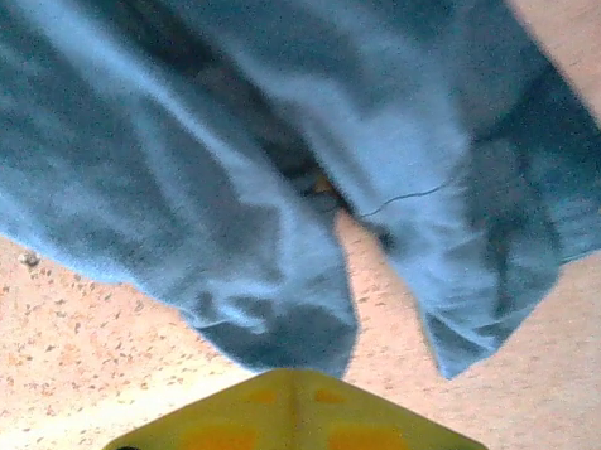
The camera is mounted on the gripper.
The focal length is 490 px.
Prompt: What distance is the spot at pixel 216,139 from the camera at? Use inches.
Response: ~6.1in

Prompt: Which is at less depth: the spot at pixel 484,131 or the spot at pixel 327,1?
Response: the spot at pixel 327,1

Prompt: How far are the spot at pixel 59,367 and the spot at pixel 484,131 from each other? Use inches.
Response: ~9.4in

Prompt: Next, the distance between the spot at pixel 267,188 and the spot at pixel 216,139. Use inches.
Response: ~1.0in

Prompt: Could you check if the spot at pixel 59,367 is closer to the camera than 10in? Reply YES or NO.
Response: YES

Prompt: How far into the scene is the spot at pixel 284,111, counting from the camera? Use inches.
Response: ~6.7in

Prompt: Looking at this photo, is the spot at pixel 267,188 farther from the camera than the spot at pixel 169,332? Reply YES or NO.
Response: NO

